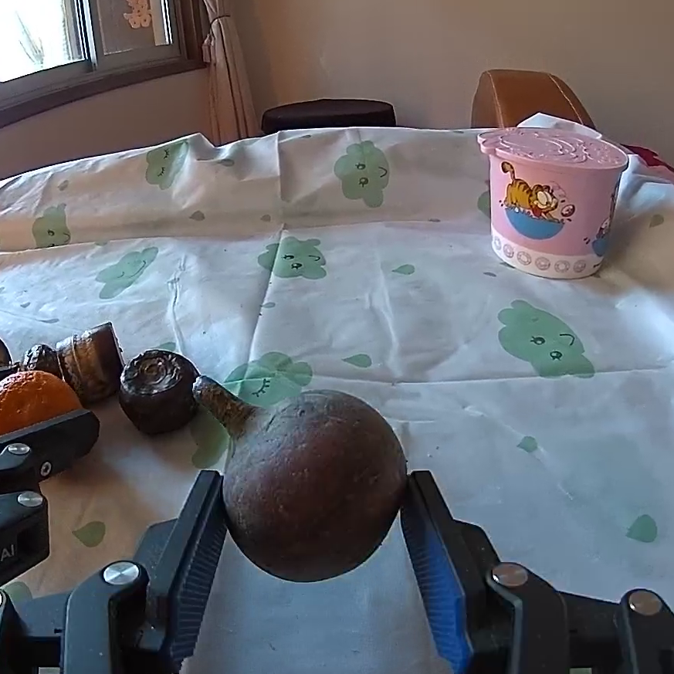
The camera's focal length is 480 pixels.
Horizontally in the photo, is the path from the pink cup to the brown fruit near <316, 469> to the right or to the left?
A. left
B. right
A
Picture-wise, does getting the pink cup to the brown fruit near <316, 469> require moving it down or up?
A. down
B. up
A
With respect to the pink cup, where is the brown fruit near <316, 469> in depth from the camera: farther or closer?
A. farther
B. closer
B
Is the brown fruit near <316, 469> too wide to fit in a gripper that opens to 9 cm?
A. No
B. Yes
A
